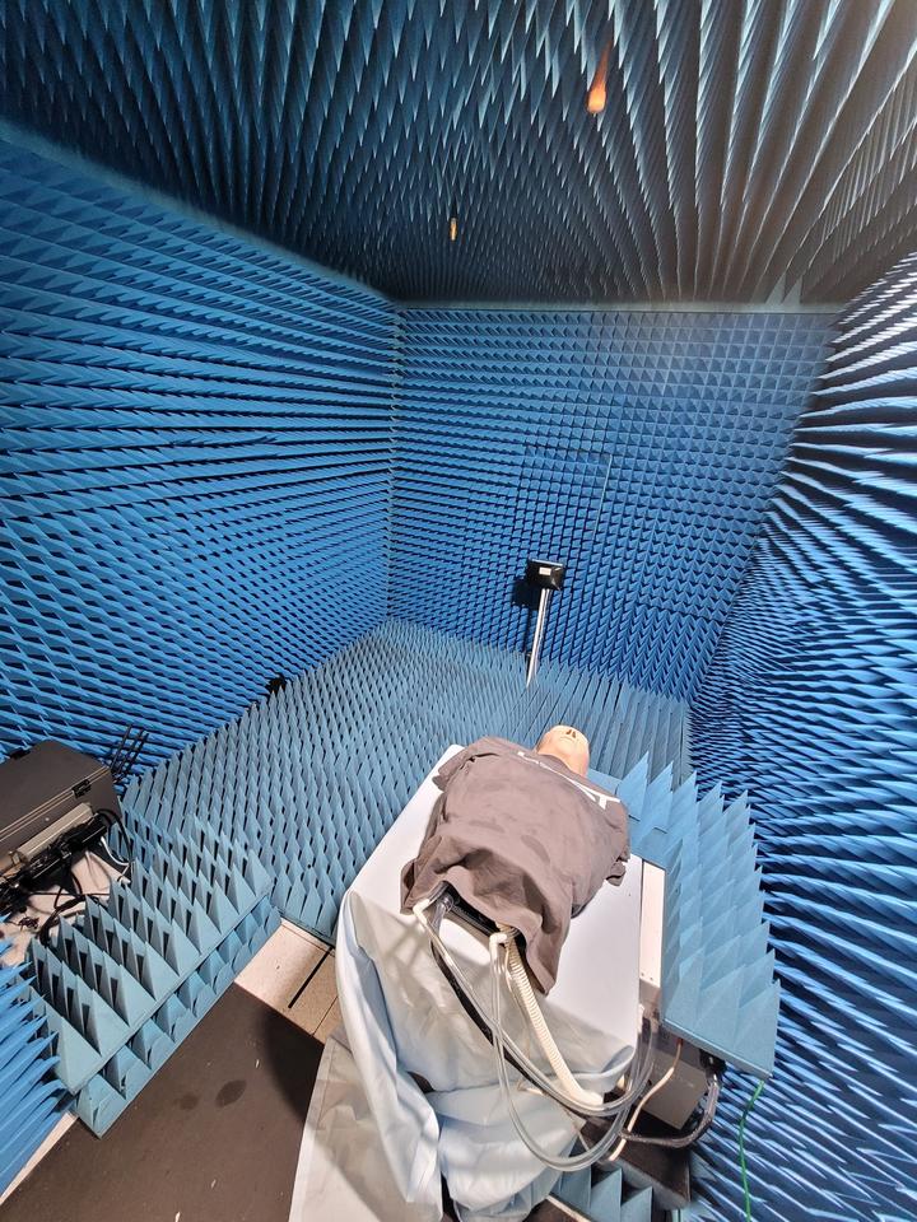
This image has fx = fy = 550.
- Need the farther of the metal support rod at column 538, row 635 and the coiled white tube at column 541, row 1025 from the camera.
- For the metal support rod at column 538, row 635 versus the coiled white tube at column 541, row 1025, the deeper object is the metal support rod.
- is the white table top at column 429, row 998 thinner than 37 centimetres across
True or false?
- false
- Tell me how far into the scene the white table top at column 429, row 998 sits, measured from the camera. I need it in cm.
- Along the camera's viewing axis, the white table top at column 429, row 998 is 127.3 centimetres out.
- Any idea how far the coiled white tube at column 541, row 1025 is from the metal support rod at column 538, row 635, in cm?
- In the real scene, the coiled white tube at column 541, row 1025 and the metal support rod at column 538, row 635 are separated by 287.2 centimetres, point to point.
